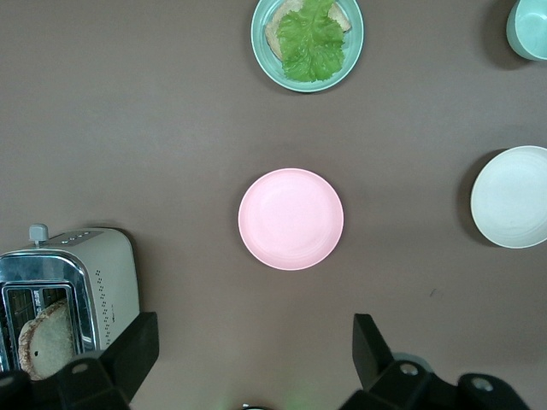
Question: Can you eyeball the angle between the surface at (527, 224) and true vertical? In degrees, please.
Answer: 87 deg

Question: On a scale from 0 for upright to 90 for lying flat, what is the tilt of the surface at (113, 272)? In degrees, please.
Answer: 0 deg

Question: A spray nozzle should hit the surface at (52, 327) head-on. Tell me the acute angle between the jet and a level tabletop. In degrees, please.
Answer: 21 deg

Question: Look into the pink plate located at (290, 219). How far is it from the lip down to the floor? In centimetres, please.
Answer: 1.7 cm

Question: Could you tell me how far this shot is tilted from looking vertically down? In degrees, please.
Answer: 9 deg

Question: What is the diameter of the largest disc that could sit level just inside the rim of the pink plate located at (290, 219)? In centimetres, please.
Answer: 18.6 cm

